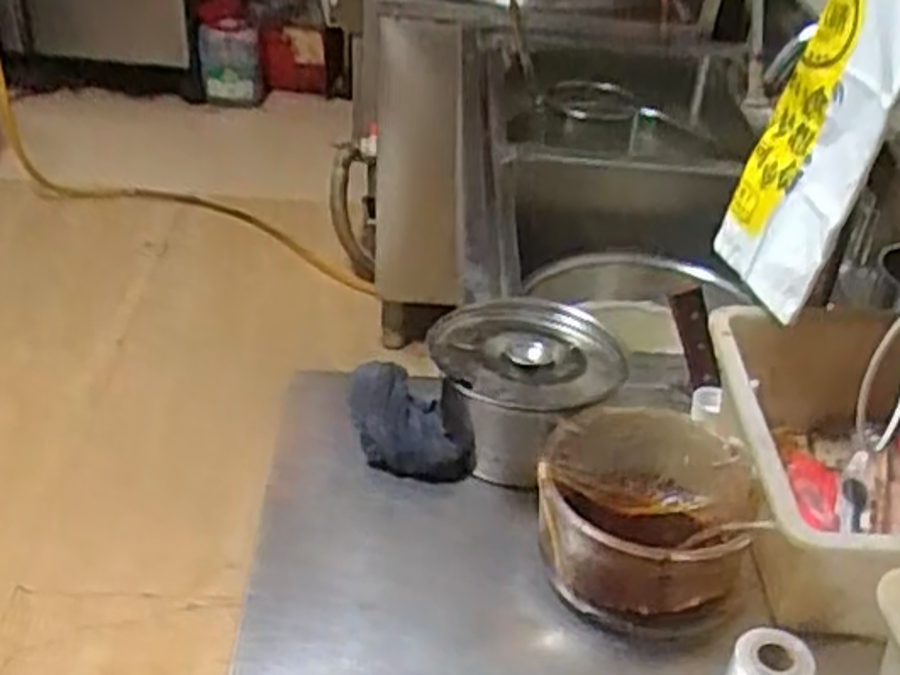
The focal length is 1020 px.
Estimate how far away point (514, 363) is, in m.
0.886
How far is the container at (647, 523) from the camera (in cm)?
81.2
